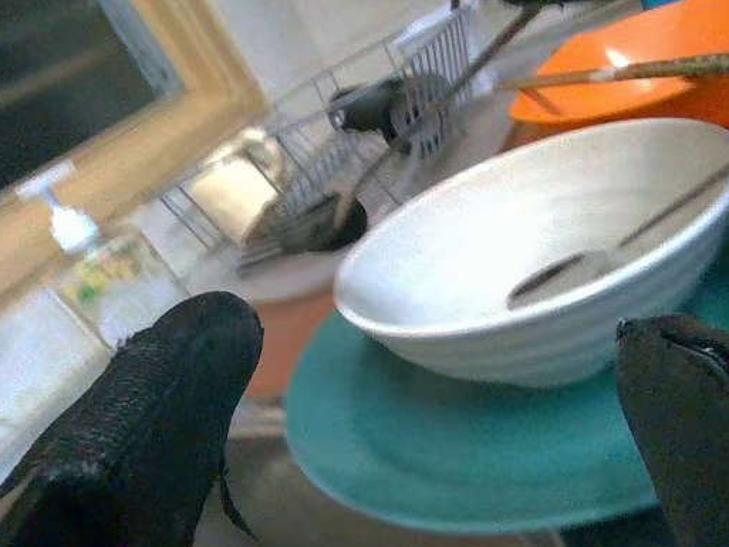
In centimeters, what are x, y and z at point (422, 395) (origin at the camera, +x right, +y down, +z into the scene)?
(2.5, 5.2, 24.5)

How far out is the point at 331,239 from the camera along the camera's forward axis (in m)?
0.44

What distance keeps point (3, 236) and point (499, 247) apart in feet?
1.45

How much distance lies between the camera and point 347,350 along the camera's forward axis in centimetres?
28.4

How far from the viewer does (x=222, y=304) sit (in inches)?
3.64

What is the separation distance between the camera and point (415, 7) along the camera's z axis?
2.587ft

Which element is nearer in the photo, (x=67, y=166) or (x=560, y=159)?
(x=560, y=159)

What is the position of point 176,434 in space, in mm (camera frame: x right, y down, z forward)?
(-23, 20, 71)

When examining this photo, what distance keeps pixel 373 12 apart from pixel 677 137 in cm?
67.9

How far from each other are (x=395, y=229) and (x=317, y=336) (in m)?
0.07

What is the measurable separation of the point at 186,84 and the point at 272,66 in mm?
119

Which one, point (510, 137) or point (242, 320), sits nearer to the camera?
point (242, 320)

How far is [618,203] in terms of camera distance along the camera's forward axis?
256 millimetres

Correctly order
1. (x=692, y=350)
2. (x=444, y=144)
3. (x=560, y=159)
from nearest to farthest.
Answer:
(x=692, y=350) → (x=560, y=159) → (x=444, y=144)

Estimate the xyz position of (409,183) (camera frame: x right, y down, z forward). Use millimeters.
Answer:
(39, -75, 490)

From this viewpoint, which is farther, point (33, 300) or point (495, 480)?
point (33, 300)

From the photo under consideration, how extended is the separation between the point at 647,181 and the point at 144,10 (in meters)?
0.68

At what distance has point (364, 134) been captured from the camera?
0.67 m

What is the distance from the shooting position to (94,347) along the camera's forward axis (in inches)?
20.59

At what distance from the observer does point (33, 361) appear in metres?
0.48

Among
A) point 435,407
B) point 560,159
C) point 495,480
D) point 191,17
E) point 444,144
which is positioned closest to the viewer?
point 495,480

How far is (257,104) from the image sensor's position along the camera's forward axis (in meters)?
0.76

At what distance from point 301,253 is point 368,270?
21.3 centimetres
